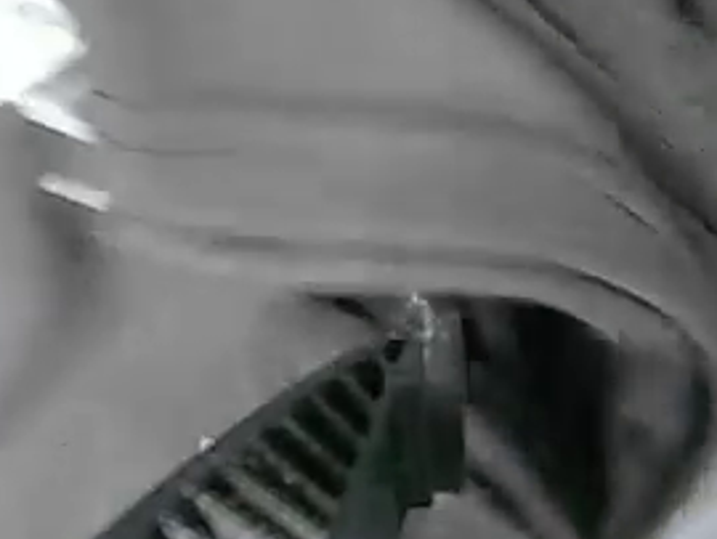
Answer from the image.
range to the surface at (195, 120) (inches): 7
the surface at (349, 54) depth estimate (inches): 7
true distance the surface at (349, 54) to the surface at (163, 43) (inches): 1
the surface at (649, 3) z distance from camera (inches): 6
depth of the surface at (30, 452) (inches): 8
distance camera to the surface at (27, 11) (inches): 7
the surface at (489, 43) camera distance (inches): 6
